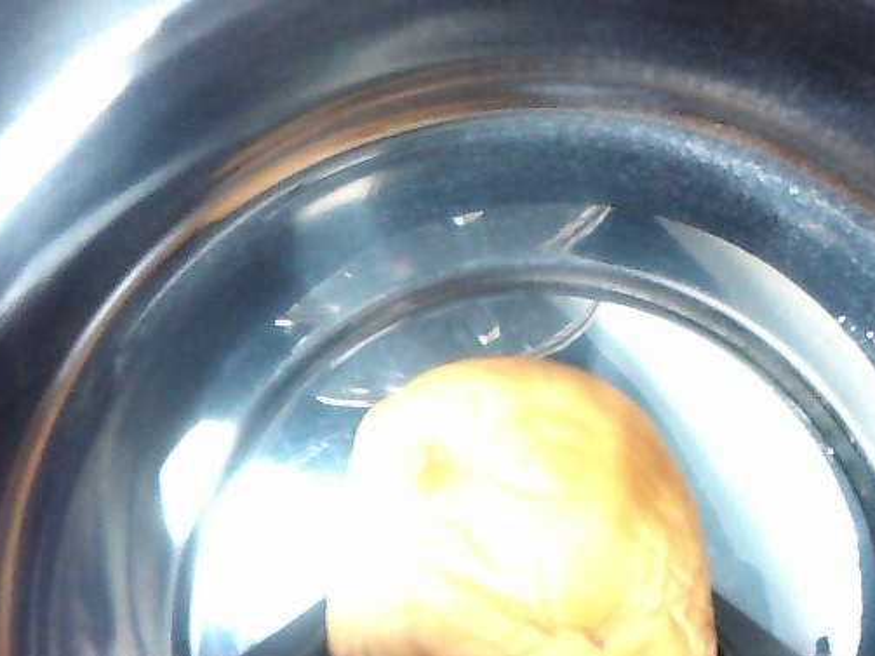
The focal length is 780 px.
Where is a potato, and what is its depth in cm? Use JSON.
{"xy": [522, 622], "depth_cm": 8.5}
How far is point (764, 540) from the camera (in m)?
0.156
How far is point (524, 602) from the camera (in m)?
0.085
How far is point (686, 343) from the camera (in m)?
0.157
